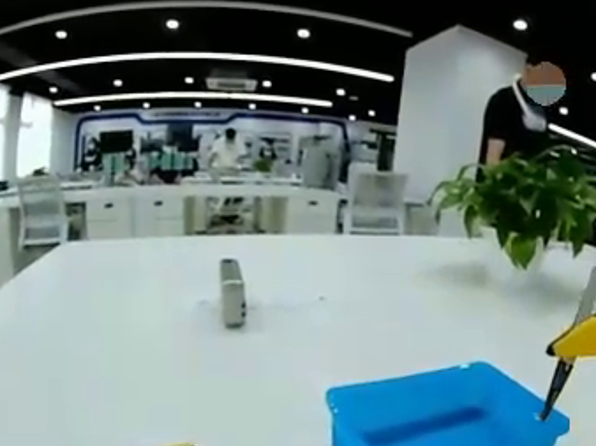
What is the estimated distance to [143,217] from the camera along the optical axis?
2.513m

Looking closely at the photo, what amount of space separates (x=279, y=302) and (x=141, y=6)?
12.140 feet

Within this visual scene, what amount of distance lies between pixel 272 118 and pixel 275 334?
17.192 ft

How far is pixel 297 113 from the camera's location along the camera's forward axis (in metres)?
5.426

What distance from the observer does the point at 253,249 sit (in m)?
0.968

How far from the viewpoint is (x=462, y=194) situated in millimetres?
752

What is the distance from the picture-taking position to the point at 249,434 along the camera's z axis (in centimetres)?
28.5

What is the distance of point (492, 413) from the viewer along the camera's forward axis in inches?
11.01

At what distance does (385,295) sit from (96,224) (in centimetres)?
243.7

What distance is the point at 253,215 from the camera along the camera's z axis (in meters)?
4.606

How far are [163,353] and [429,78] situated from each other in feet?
11.763

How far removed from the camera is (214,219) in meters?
4.478

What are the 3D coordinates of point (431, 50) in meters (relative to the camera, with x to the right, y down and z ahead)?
(1.221, -1.792, 3.309)

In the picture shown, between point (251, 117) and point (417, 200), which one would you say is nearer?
point (417, 200)

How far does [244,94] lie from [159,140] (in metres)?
1.444

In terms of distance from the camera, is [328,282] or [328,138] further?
[328,138]

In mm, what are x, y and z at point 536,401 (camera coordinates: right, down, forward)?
(192, 146, 234)

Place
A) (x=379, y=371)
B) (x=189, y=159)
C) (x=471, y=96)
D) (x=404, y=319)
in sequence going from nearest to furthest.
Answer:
(x=379, y=371) → (x=404, y=319) → (x=471, y=96) → (x=189, y=159)

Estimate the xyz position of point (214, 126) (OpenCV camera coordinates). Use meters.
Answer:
(-1.308, -1.462, 5.425)

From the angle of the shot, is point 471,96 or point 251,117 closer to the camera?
point 471,96

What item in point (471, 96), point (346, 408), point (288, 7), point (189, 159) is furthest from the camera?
point (189, 159)

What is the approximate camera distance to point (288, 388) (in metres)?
0.360

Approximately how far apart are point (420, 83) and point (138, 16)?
10.468ft
